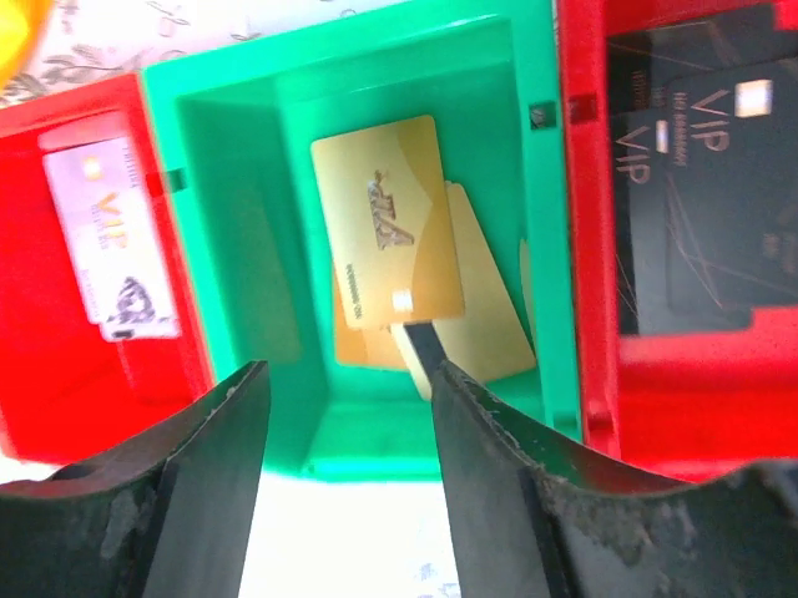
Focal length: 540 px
Q1. Which edge of the credit card at (102,204), left or right as the camera sees it, should a person grab to hold it at the end farthest from the gripper?
A1. Left

Q2. To shift the view from the credit card at (102,204) toward the black card at (759,117), should the camera pan right or left?
A2. Right

Q3. If the arm must approach the black card at (759,117) from the side without crossing over the gold card at (380,186) in the image, should it come from the left or right?
A3. Right

